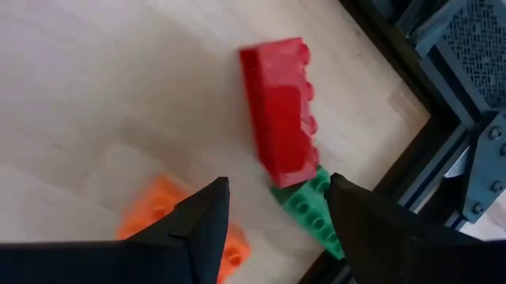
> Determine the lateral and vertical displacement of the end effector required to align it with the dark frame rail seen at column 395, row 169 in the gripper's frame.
0.086 meters right, 0.022 meters down
